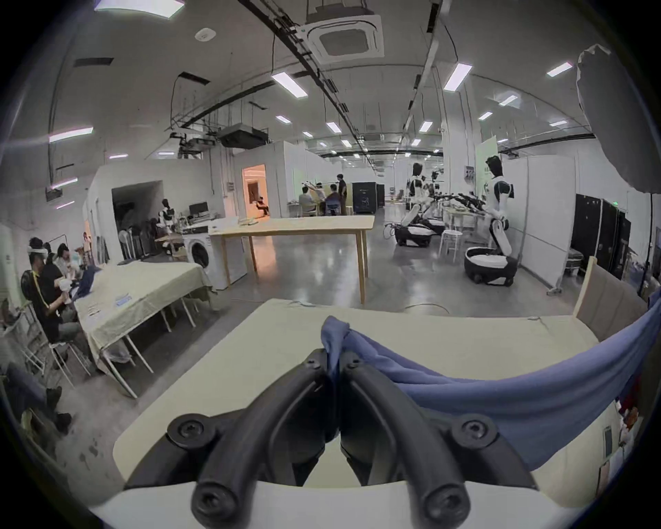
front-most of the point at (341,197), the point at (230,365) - The point at (230,365)
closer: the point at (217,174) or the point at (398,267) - The point at (398,267)
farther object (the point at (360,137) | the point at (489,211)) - The point at (360,137)
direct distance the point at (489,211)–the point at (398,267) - 1.45m
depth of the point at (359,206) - 7.30m
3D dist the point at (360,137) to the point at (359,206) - 2.97m
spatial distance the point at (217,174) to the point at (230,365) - 7.64m
